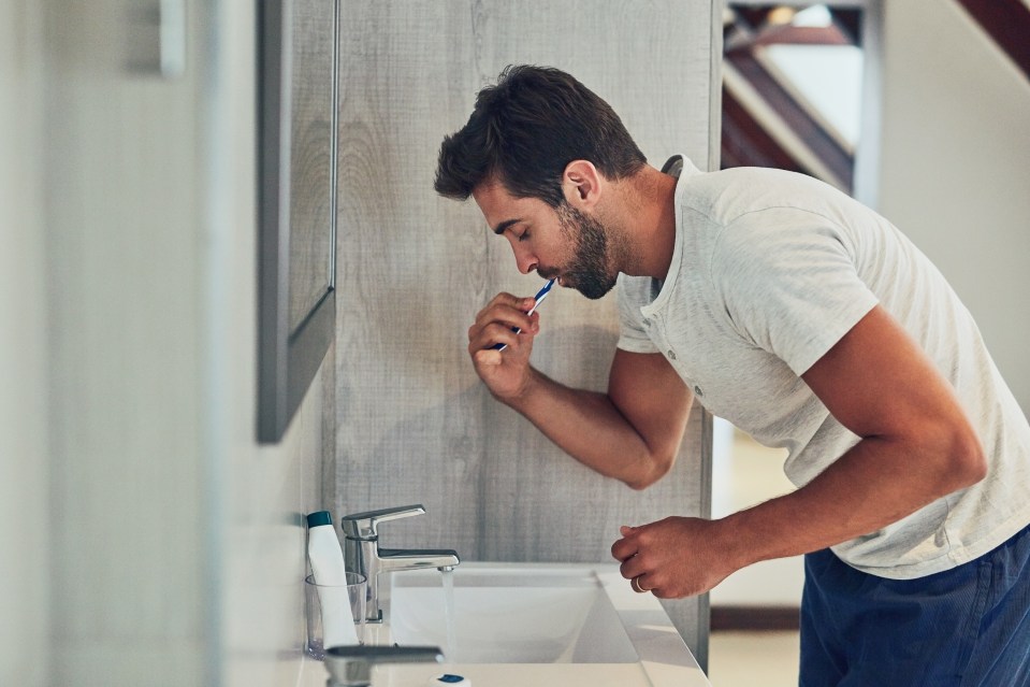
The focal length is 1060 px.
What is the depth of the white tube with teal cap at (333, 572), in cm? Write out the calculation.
Edges: (318, 511), (341, 646)
True size ≈ 13.6 cm
Size in pixels = √((341 - 318)² + (646 - 511)²) = 137 px
Depth = focal length · true size / size in pixels = 1060 · 13.6 / 137 = 105.2 cm
